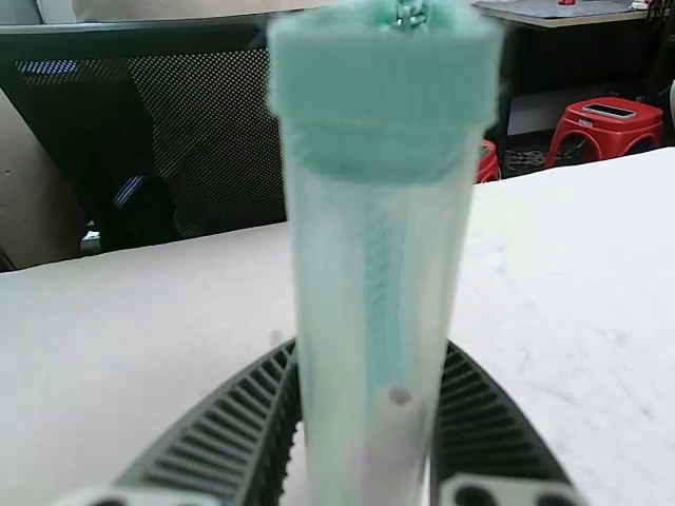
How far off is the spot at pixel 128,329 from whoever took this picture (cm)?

Relative to the camera, the spot at pixel 128,329 sits at a depth of 35.5cm.

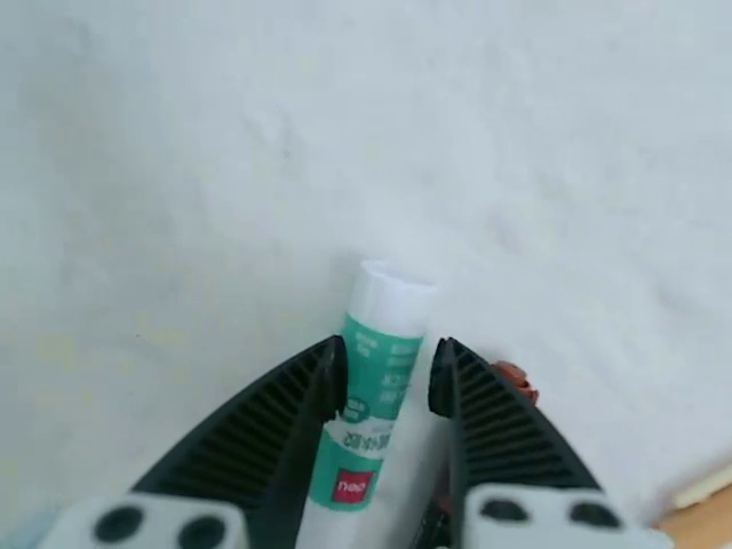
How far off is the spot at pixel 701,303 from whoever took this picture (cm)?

Relative to the camera, the spot at pixel 701,303 sits at a depth of 15.1cm.

